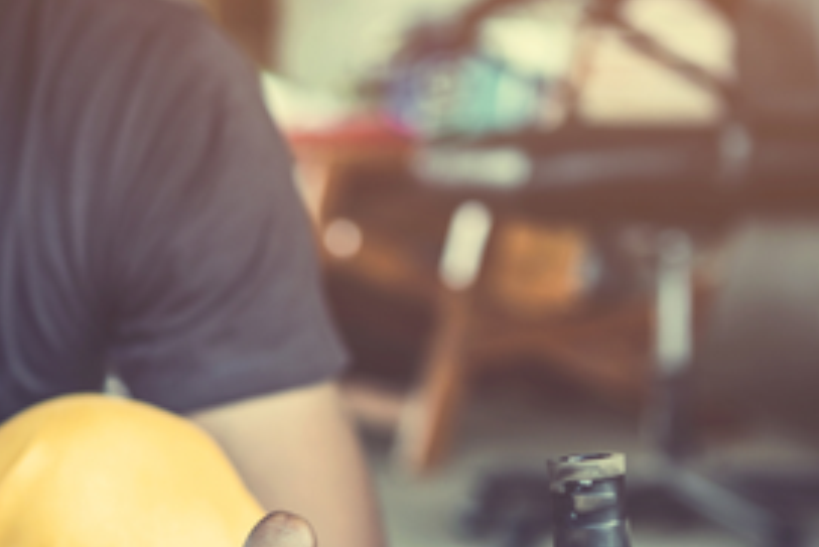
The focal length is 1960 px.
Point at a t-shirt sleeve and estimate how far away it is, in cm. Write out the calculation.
Position in the image: (210, 237)
Edge pixels: (188, 16), (234, 400)
Size in pixels = √((234 - 188)² + (400 - 16)²) = 387 px
Physical size ≈ 21.4 cm
Depth = focal length × physical size / size in pixels = 1960 × 21.4 / 387 = 108.4 cm
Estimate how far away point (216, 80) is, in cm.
110.9
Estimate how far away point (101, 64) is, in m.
1.080
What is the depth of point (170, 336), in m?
1.075
